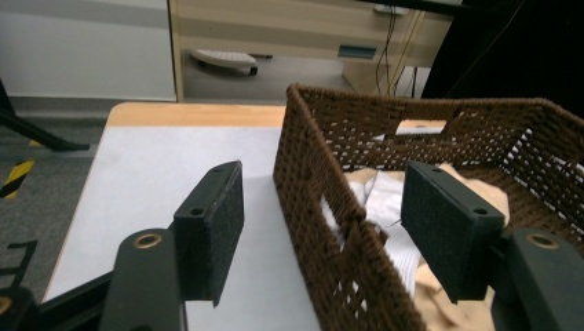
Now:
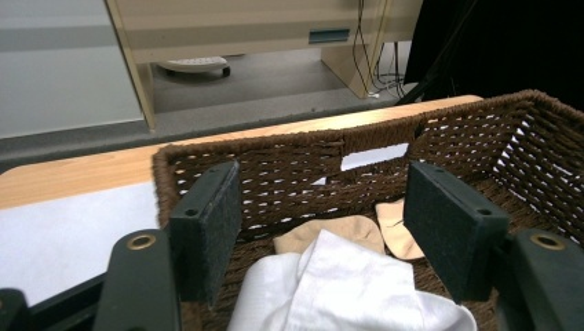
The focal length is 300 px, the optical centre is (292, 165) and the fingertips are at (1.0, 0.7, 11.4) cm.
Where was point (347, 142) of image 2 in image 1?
[407, 109]
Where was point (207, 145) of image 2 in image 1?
[319, 89]
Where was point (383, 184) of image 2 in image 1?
[422, 150]
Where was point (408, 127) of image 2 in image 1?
[449, 108]
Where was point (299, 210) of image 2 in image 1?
[360, 158]
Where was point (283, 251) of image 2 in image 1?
[352, 180]
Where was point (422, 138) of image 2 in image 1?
[457, 119]
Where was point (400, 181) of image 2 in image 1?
[435, 151]
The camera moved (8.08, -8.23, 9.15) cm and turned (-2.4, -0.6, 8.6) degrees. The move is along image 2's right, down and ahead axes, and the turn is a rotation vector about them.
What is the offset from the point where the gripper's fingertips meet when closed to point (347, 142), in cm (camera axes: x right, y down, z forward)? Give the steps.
Same point in image 1: (407, 109)
Lens distortion: small
Corrected for the turn = (407, 109) rotated by (2.4, 0.6, -8.6) degrees = (401, 79)
Shift in y = 79 - 142 = -63 px
Pixels from centre = 79 - 165 = -86 px
Depth = (focal length * move down - pixels from centre * move ahead) / shift = (300 * (-8.23) - (-86) * 9.15) / (-63) = (-2469 - (-786.9)) / (-63) = -1682.1 / (-63) = 26.7 cm
Right of the camera = (x - centre x) * depth / focal length = (347 - 292) * 26.7 / 300 = 4.9 cm
Down from the camera = (y - centre y) * depth / focal length = (142 - 165) * 26.7 / 300 = -2.0 cm
Offset = (right, down, depth) - fingertips = (4.9, -2.0, 26.7) - (1.0, 0.7, 11.4) = (3.9, -2.7, 15.3) cm
Between the fingers? no
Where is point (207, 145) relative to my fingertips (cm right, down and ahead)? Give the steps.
Same point in image 1: (319, 89)
Lens distortion: small
Corrected for the turn = (319, 89) rotated by (2.4, 0.6, -8.6) degrees = (310, 72)
Shift in x = 310 - 207 = 103 px
Pixels from centre = 310 - 292 = 18 px
Depth = (focal length * move right - pixels from centre * move ahead) / shift = (300 * 8.08 - 18 * 9.15) / 103 = (2424 - 164.7) / 103 = 2259.3 / 103 = 21.9 cm
Right of the camera = (x - centre x) * depth / focal length = (207 - 292) * 21.9 / 300 = -6.2 cm
Down from the camera = (y - centre y) * depth / focal length = (145 - 165) * 21.9 / 300 = -1.5 cm
Offset = (right, down, depth) - fingertips = (-6.2, -1.5, 21.9) - (1.0, 0.7, 11.4) = (-7.2, -2.2, 10.5) cm
Between the fingers? no
